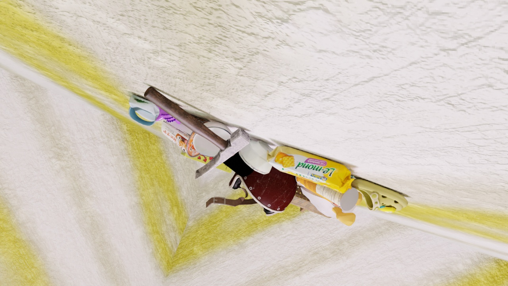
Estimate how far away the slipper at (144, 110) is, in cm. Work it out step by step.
Opposite edges: (129, 99), (159, 114)
True span parallel to the image plane: about 11.3 cm
Span in pixels = sqrt((159 - 129)^2 + (114 - 99)^2) = 34 px
Focal length: about 360 px
Depth = focal length * true span / span in pixels = 360 * 11.3 / 34 = 119.6 cm
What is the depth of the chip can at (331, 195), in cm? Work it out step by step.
Opposite edges: (297, 183), (359, 195)
True span parallel to the image plane: about 20.3 cm
Span in pixels = sqrt((359 - 297)^2 + (195 - 183)^2) = 63 px
Depth = focal length * true span / span in pixels = 360 * 20.3 / 63 = 116.0 cm
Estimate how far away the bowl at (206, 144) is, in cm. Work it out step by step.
Opposite edges: (223, 124), (199, 153)
True span parallel to the image plane: about 10.9 cm
Span in pixels = sqrt((223 - 199)^2 + (153 - 124)^2) = 38 px
Depth = focal length * true span / span in pixels = 360 * 10.9 / 38 = 103.3 cm
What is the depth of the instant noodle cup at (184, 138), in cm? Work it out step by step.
Opposite edges: (163, 119), (202, 154)
True span parallel to the image plane: about 16.2 cm
Span in pixels = sqrt((202 - 163)^2 + (154 - 119)^2) = 52 px
Depth = focal length * true span / span in pixels = 360 * 16.2 / 52 = 112.2 cm
